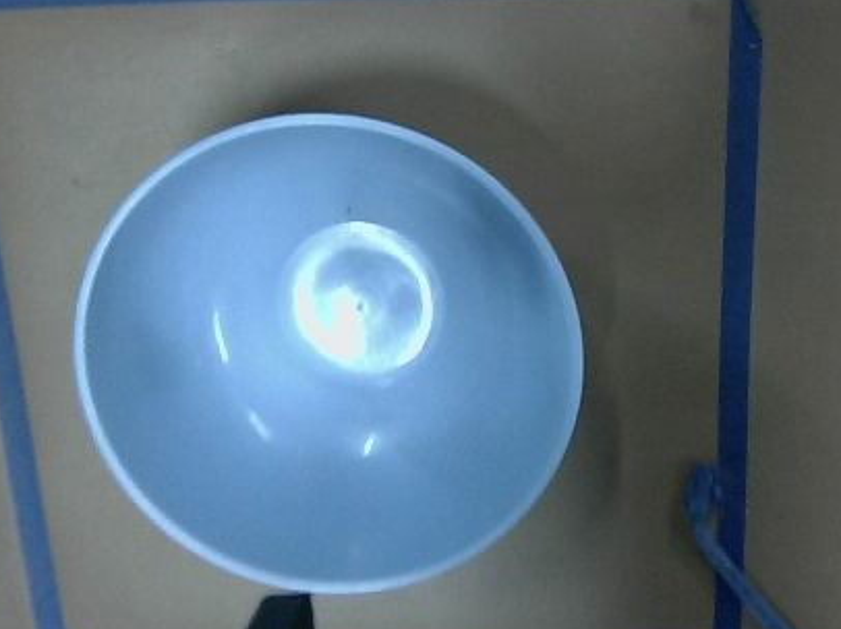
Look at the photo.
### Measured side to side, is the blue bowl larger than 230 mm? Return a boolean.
False

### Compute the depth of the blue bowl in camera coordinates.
309 mm

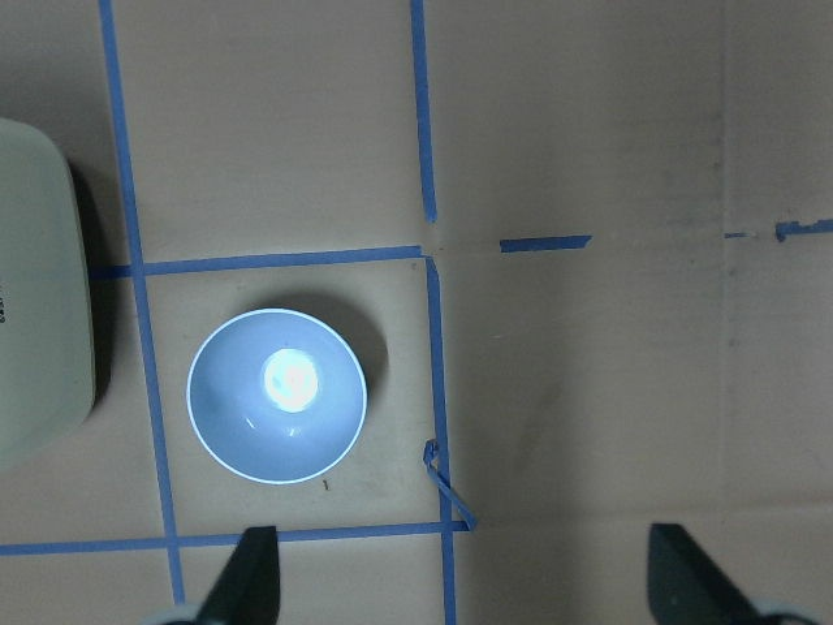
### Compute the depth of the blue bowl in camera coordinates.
507 mm

